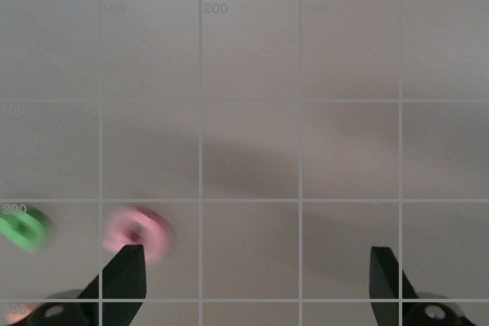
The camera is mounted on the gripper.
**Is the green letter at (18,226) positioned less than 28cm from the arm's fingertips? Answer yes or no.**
Yes.

